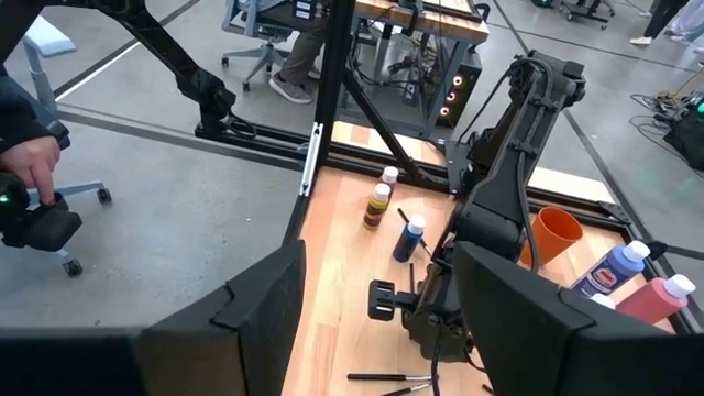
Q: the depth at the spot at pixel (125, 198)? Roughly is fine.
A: Around 168 centimetres.
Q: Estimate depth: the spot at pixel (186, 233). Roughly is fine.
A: I'd estimate 160 centimetres.
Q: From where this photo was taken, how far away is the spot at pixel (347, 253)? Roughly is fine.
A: Its depth is about 65 centimetres.
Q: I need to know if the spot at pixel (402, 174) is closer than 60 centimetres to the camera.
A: No.
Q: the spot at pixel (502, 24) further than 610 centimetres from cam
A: No.
